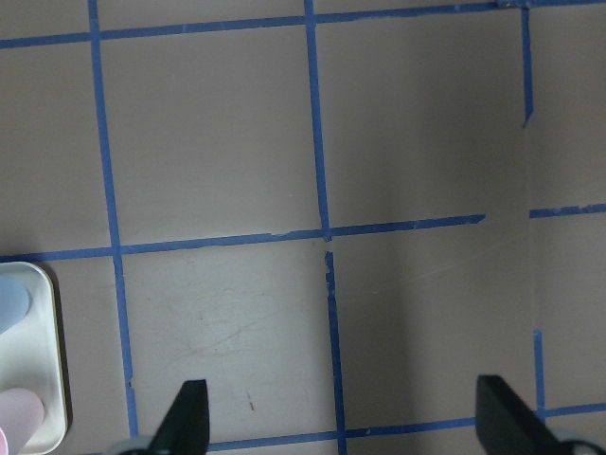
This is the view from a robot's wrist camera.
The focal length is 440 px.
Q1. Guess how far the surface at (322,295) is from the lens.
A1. 516 millimeters.

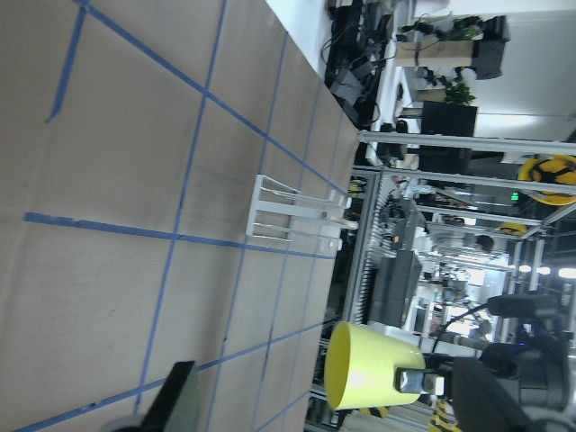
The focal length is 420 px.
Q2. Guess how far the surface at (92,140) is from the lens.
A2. 508 millimeters.

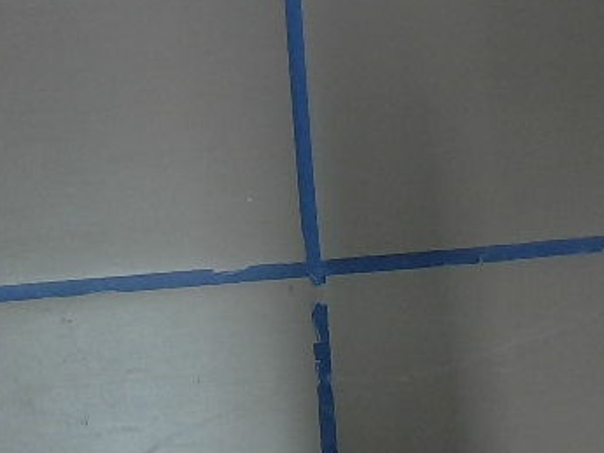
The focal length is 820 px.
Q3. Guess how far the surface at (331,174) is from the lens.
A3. 509 millimeters.

